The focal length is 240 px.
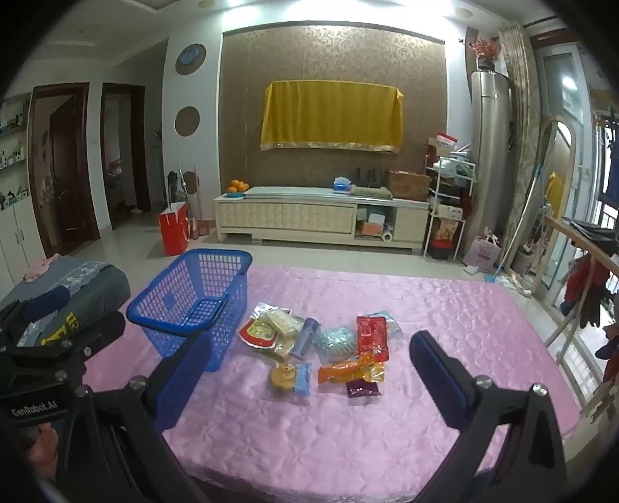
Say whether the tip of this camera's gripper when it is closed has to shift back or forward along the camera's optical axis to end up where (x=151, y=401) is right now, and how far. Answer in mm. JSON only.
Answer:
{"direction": "back", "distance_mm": 73}

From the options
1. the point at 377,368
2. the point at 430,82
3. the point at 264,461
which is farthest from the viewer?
the point at 430,82

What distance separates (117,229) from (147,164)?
45.47 inches

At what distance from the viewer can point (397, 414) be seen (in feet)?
1.00

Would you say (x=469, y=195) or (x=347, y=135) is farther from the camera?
(x=347, y=135)

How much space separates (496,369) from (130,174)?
445.7cm

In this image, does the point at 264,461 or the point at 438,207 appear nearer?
the point at 264,461

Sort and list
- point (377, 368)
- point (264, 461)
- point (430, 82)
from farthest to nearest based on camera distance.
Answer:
point (430, 82) → point (377, 368) → point (264, 461)

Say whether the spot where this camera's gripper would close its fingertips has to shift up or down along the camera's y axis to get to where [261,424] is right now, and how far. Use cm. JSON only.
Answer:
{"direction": "down", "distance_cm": 20.8}

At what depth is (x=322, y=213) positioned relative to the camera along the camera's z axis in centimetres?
177.7

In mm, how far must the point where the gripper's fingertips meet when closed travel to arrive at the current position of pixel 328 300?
457

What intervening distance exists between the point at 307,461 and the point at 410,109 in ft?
7.38

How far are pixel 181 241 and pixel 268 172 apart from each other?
96.7 centimetres

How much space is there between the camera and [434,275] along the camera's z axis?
1.55 meters

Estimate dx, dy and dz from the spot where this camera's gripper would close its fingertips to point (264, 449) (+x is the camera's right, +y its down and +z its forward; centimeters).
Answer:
(-6.6, 22.8, 12.4)

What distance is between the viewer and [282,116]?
5.515 ft

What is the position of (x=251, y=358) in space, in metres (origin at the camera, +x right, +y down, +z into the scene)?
(-0.111, 0.180, 0.412)

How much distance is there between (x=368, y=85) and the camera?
4.904 ft

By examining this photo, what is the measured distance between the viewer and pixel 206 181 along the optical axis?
80.93 inches

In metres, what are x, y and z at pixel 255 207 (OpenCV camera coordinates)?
(-0.431, -0.430, 1.796)

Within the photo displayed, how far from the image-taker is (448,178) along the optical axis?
4.948ft

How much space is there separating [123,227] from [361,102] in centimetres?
310.5

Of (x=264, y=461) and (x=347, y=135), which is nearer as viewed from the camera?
(x=264, y=461)

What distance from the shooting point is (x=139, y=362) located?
1.162 ft

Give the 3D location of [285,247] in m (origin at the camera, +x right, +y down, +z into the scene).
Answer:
(-0.199, -0.122, 1.879)

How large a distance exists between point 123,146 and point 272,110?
2.95 meters

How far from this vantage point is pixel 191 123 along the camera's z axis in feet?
5.83
